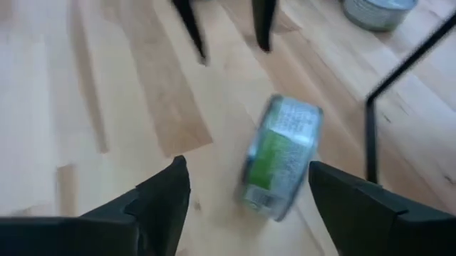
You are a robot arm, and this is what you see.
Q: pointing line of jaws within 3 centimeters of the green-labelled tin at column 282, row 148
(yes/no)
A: yes
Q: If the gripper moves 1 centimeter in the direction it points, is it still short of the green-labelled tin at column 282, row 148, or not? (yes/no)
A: yes
